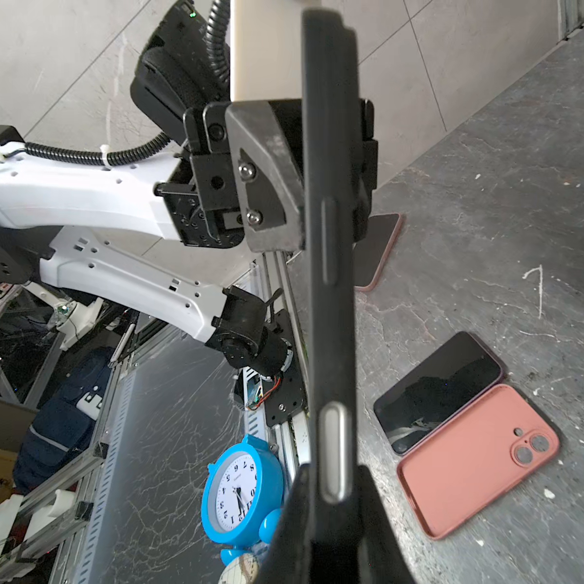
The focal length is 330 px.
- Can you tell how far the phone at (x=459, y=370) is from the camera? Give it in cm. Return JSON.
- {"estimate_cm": 37.1}
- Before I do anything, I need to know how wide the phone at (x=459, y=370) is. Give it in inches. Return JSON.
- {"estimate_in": 2.6}
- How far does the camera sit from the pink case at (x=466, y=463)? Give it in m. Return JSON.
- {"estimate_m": 0.324}
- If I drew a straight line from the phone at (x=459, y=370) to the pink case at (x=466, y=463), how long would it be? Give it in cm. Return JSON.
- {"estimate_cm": 9.0}
